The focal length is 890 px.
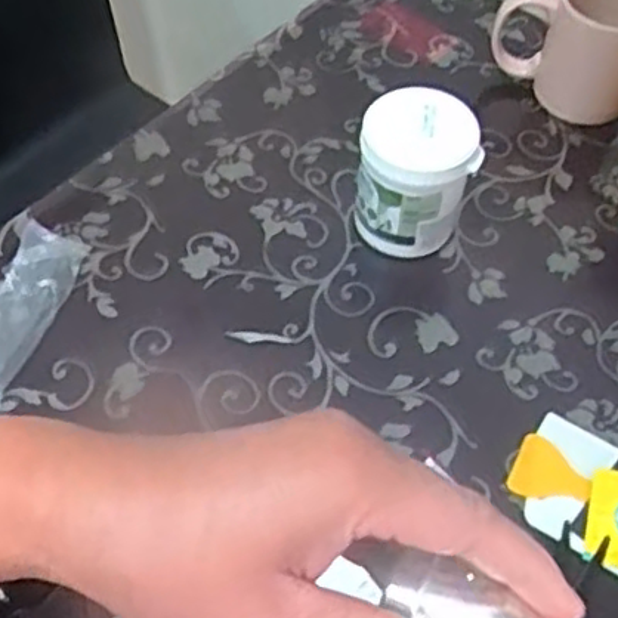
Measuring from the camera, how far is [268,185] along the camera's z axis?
2.411ft

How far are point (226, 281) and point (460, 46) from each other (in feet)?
1.168

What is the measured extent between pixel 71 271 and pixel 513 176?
0.370 meters

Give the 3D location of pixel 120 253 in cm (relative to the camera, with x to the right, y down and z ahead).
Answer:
(-14.5, -4.2, 68.6)

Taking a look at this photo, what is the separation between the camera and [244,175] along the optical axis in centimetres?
74.2

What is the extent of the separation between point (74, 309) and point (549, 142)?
1.410 feet

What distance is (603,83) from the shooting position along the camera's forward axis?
769 millimetres

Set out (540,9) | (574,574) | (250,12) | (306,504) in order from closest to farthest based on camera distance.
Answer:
(306,504)
(574,574)
(540,9)
(250,12)

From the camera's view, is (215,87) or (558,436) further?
(215,87)

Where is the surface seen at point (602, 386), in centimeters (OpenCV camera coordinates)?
(21.2, 5.6, 63.4)

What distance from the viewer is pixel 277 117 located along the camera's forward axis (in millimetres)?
784

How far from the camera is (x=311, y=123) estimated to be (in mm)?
780

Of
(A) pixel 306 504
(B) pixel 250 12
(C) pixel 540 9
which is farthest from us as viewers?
(B) pixel 250 12

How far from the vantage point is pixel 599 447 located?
59.8 cm

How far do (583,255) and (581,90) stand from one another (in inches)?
6.56

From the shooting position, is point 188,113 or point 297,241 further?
point 188,113

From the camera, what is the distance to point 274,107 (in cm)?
79.3

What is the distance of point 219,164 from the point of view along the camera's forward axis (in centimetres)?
74.5

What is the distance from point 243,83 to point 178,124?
0.258 feet

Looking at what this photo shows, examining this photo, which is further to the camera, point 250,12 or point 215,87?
point 250,12

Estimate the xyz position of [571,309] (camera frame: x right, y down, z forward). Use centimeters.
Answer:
(19.9, 0.1, 66.9)

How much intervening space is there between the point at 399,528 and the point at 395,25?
716mm
